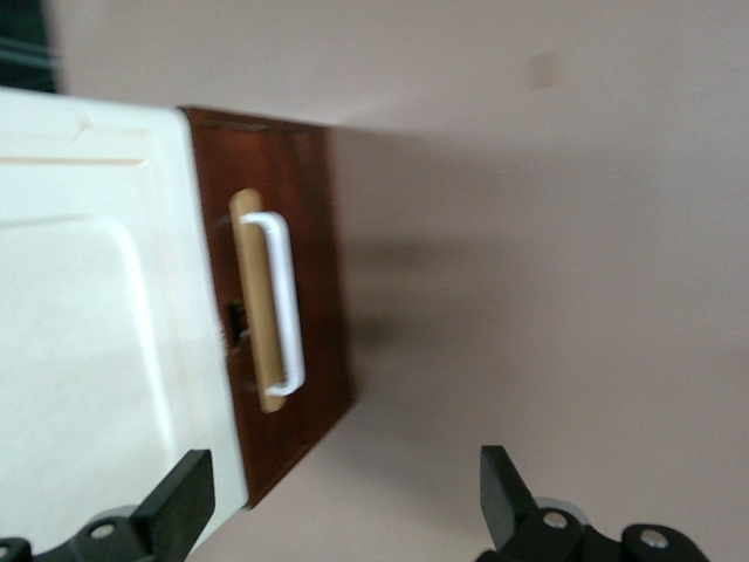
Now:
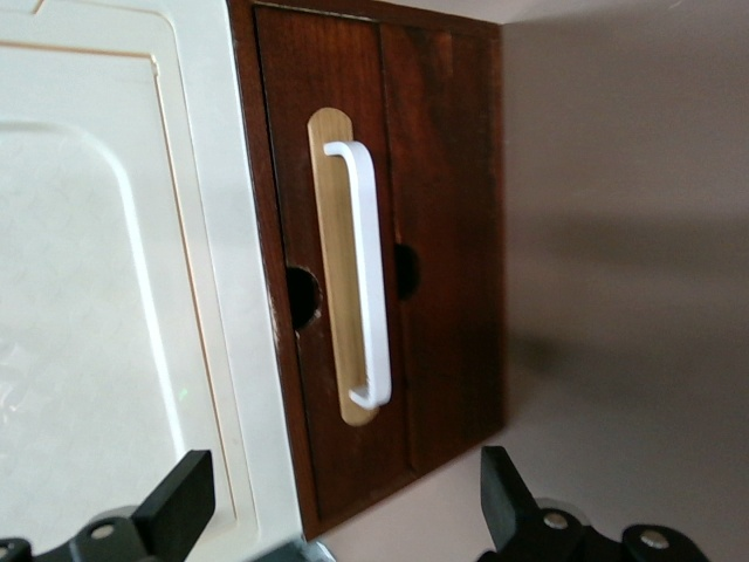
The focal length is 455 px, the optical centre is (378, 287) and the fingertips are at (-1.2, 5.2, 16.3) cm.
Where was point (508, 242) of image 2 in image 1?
[344, 270]
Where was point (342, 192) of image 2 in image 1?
[258, 247]
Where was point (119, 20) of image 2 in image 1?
[126, 138]
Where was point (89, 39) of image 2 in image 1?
[109, 153]
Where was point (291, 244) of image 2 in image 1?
[230, 284]
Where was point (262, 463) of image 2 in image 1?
[221, 450]
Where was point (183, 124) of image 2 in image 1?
[164, 205]
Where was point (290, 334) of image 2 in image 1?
[234, 349]
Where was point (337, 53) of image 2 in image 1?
[246, 152]
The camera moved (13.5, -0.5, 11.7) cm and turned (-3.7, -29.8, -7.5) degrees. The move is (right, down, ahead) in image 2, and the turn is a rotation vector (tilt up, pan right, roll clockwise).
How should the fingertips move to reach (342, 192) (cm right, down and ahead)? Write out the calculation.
Same point in image 1: (258, 247)
Lens distortion: small
Without the rotation = (258, 247) rotated by (3.7, 29.8, 7.5) degrees = (508, 217)
Shift in x = 508 - 342 = 166 px
Pixels from centre = 508 - 378 = 130 px
Depth = (focal length * move right - pixels from centre * move ahead) / shift = (455 * 13.5 - 130 * 11.7) / 166 = (6142.5 - 1521) / 166 = 4621.5 / 166 = 27.8 cm
Right of the camera = (x - centre x) * depth / focal length = (342 - 378) * 27.8 / 455 = -2.2 cm
Down from the camera = (y - centre y) * depth / focal length = (192 - 287) * 27.8 / 455 = -5.8 cm
Offset = (right, down, depth) - fingertips = (-2.2, -5.8, 27.8) - (-1.2, 5.2, 16.3) = (-1.0, -11.0, 11.5) cm
Between the fingers? no
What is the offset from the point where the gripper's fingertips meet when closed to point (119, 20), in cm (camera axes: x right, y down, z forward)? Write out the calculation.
Same point in image 1: (126, 138)
Lens distortion: small
Without the rotation = (126, 138) rotated by (3.7, 29.8, 7.5) degrees = (402, 110)
Shift in x = 402 - 119 = 283 px
Pixels from centre = 402 - 378 = 24 px
Depth = (focal length * move right - pixels from centre * move ahead) / shift = (455 * 13.5 - 24 * 11.7) / 283 = (6142.5 - 280.8) / 283 = 5861.7 / 283 = 20.7 cm
Right of the camera = (x - centre x) * depth / focal length = (119 - 378) * 20.7 / 455 = -11.8 cm
Down from the camera = (y - centre y) * depth / focal length = (20 - 287) * 20.7 / 455 = -12.1 cm
Offset = (right, down, depth) - fingertips = (-11.8, -12.1, 20.7) - (-1.2, 5.2, 16.3) = (-10.6, -17.3, 4.4) cm
Between the fingers? no
